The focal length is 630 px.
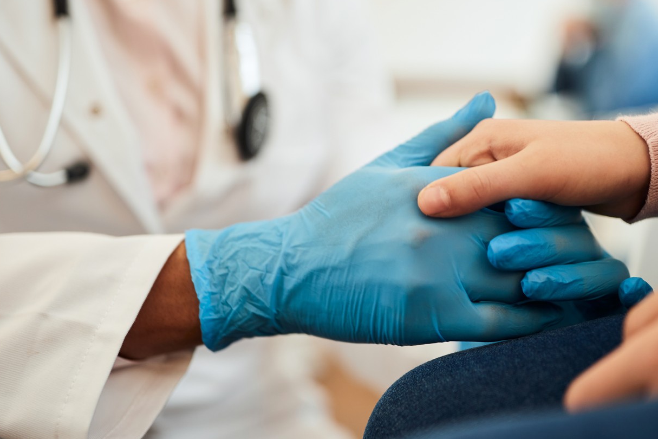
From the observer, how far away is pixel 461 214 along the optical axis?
1.74 feet

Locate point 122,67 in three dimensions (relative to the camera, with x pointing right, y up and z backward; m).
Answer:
(-0.30, 0.22, -0.94)

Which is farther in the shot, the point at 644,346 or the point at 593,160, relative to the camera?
the point at 593,160

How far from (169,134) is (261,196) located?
16 centimetres

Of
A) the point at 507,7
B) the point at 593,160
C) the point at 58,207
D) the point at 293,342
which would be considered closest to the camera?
the point at 593,160

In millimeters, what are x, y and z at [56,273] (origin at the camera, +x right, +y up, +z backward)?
(-244, -48, -600)

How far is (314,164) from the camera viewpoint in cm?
103

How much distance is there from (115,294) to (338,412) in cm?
125

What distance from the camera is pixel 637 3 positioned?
110 inches

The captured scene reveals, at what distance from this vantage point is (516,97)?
3384mm

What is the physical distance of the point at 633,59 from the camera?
2.80 meters

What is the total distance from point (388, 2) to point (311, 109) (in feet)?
8.68

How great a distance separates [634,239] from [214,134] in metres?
0.58

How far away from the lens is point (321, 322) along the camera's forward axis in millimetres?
567

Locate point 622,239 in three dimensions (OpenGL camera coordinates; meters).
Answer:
(0.92, -0.06, -1.87)

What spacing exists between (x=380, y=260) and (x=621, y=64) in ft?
9.18

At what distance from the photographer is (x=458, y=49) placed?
11.4 ft

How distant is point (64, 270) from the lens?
599 millimetres

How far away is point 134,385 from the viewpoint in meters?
0.60

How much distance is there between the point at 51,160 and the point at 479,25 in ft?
9.81

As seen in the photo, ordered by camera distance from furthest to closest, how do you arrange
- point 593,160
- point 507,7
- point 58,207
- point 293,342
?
1. point 507,7
2. point 293,342
3. point 58,207
4. point 593,160

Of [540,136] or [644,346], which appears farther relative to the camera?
[540,136]

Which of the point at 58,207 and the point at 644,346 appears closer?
the point at 644,346
